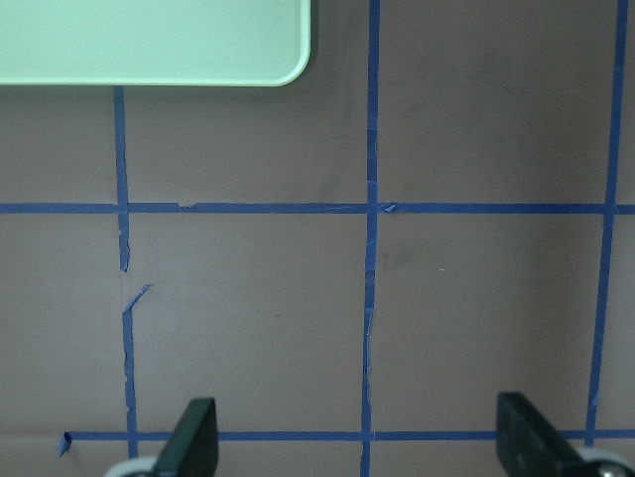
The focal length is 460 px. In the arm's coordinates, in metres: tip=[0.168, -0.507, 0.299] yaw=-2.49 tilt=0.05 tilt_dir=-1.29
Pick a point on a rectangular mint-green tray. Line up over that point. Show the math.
Rectangular mint-green tray: at (149, 39)
Going straight down, the gripper lands at: (329, 281)
Offset right in the picture ≈ -0.162 m
Offset up in the picture ≈ 0.230 m
Picture right, in the arm's axes = (cos(yaw), sin(yaw)) = (cos(-2.49), sin(-2.49)) = (-0.795, -0.606)
Picture up, in the arm's axes = (-sin(yaw), cos(yaw)) = (0.606, -0.795)
Move = offset right × picture right + offset up × picture up = -0.162 × (-0.795, -0.606) + 0.230 × (0.606, -0.795) = (0.268, -0.085) m
New position = tip + move = (0.168, -0.507) + (0.268, -0.085) = (0.436, -0.592) m
Length of the move = √(0.268² + (-0.085)²) = 0.281 m
Lined up before moving (within 0.02 m)? 0.281 ≥ 0.02, so no
